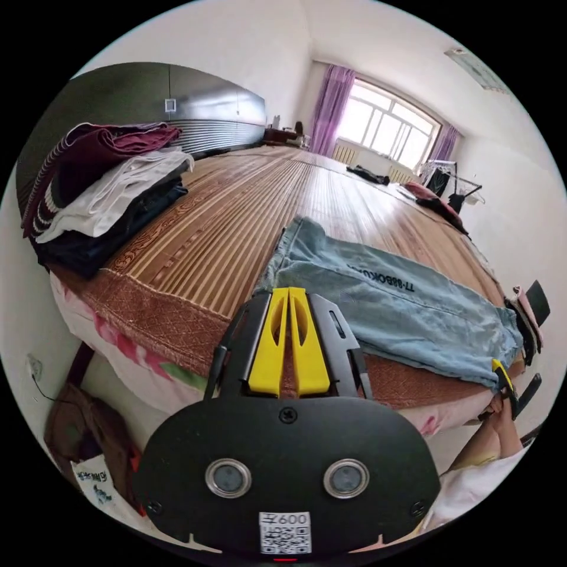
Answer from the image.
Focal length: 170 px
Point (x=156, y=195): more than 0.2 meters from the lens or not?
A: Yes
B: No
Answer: A: Yes
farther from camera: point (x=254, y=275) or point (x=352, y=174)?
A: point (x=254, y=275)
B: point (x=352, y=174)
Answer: B: point (x=352, y=174)
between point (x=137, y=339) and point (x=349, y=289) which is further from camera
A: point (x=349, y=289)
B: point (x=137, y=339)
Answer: A: point (x=349, y=289)
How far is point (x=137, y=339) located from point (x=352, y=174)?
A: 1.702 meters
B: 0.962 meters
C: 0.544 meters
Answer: A: 1.702 meters
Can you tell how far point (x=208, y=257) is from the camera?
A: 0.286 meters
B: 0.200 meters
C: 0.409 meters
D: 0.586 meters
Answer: A: 0.286 meters
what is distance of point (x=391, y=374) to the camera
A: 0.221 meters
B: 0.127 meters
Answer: A: 0.221 meters
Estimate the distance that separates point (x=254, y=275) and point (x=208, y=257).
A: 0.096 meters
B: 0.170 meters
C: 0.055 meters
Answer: A: 0.096 meters
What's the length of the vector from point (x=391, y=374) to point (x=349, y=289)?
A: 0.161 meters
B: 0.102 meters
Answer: A: 0.161 meters
